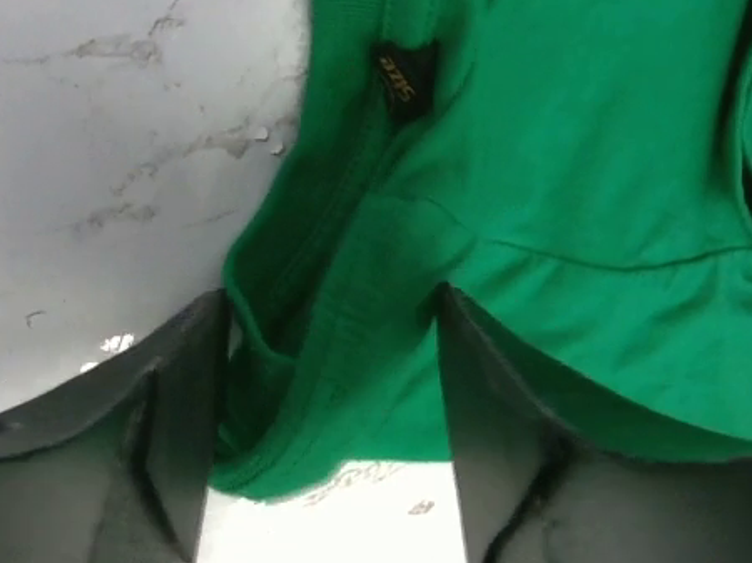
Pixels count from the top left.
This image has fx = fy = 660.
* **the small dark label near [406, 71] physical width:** 1.2cm
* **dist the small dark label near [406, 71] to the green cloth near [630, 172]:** 9.0cm
